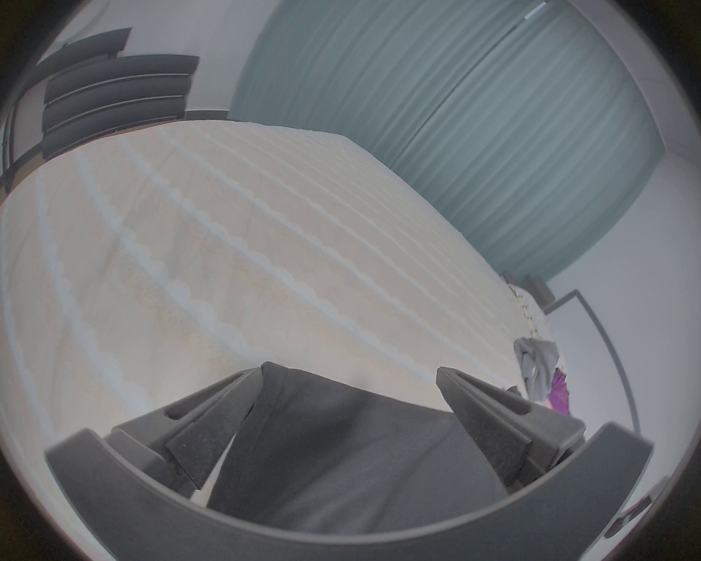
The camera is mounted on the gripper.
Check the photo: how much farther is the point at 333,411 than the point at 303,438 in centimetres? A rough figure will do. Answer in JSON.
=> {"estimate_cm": 2}
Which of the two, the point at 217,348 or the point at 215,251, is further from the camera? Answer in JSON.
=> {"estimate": "point at 215,251"}
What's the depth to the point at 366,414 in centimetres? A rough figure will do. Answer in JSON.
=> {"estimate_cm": 13}
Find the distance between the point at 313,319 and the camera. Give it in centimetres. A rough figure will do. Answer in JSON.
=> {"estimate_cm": 18}
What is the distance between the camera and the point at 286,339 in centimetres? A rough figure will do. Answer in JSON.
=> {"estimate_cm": 15}
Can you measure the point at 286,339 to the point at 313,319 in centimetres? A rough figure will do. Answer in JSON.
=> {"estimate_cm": 4}
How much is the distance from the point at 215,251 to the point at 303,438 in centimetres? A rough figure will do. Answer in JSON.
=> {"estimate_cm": 18}
